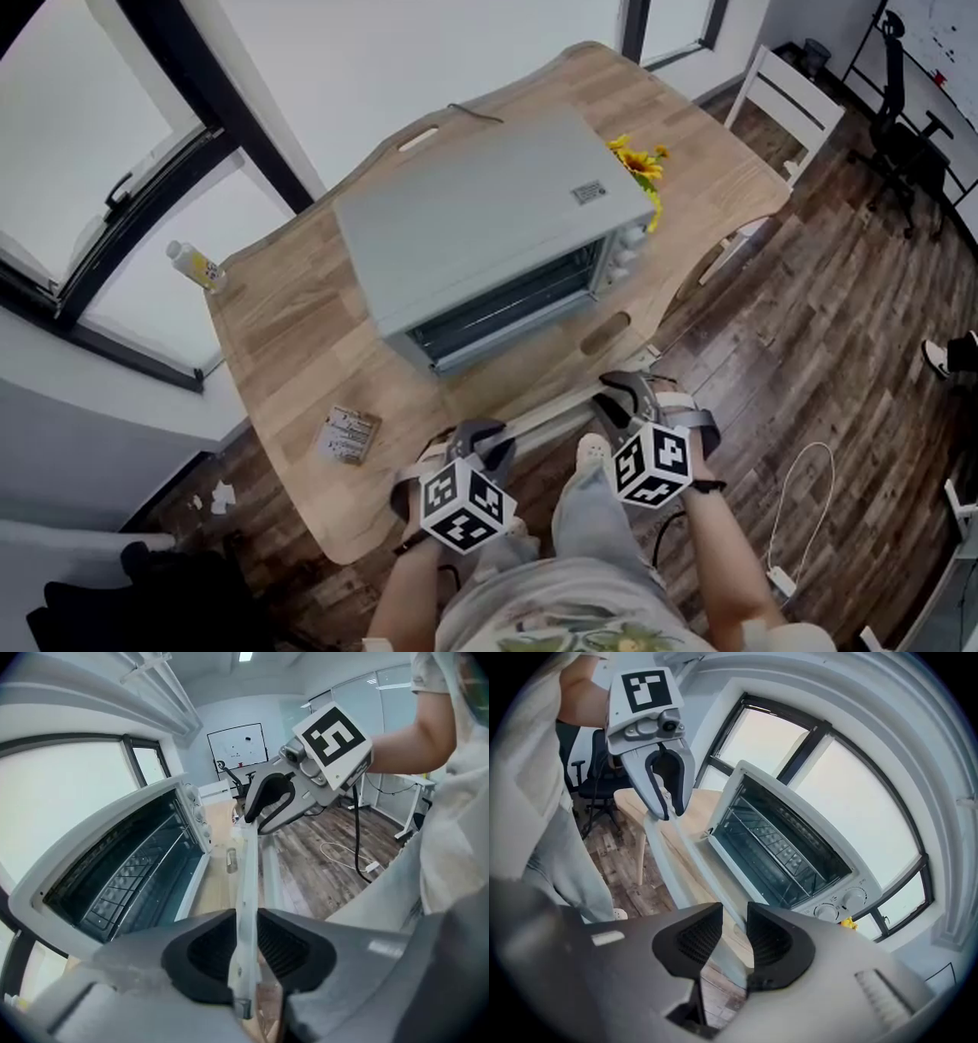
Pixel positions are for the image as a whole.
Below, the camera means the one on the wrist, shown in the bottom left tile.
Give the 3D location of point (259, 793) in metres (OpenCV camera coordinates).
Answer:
(0.023, -0.084, 0.187)

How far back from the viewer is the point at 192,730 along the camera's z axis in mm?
1983

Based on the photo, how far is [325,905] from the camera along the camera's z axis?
0.854 meters

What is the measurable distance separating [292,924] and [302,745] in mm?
175

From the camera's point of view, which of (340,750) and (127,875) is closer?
(340,750)

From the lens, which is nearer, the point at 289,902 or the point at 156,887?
the point at 156,887

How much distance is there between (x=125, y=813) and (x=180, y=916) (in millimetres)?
224

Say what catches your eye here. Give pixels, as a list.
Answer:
- pale handle [245,879]

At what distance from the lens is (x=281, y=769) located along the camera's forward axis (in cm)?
16.2

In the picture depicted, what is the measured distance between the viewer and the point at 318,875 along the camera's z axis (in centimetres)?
108.0

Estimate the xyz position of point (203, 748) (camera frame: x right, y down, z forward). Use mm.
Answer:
(-837, -2077, 2217)

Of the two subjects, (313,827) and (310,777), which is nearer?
(310,777)

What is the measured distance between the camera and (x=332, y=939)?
50 mm

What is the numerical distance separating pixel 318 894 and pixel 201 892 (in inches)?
38.46

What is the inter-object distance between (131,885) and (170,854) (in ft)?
0.566

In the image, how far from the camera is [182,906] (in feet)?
0.849

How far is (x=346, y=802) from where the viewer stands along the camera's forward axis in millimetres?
1881

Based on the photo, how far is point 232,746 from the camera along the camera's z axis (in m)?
2.225
